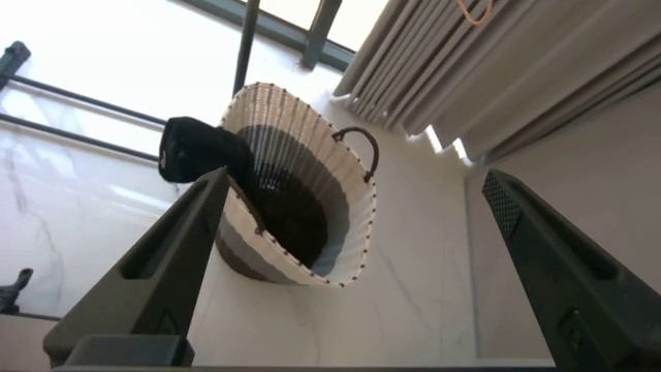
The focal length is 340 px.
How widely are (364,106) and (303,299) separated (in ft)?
2.731

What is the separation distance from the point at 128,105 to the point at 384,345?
4.105ft

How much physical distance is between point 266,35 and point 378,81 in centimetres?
50.0

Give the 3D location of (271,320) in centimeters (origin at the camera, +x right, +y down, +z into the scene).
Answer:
(-19.4, 46.4, 114.3)

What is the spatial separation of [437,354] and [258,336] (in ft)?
2.422

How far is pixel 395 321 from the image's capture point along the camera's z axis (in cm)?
130.8

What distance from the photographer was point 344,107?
4.833 feet

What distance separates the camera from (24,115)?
0.999m

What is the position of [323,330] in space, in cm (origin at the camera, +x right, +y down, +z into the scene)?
(-1.4, 52.2, 120.2)

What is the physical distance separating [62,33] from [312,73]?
884mm

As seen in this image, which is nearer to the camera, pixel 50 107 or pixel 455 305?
pixel 50 107

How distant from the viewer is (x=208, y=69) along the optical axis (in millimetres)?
1223

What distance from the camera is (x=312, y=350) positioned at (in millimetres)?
1169

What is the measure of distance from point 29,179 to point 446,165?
1582mm

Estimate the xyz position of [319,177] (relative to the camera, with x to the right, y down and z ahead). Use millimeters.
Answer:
(-30, -31, 1227)

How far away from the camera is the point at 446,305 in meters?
1.419

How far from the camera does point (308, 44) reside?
138.1 centimetres

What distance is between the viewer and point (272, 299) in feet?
3.818

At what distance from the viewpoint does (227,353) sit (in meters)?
1.070
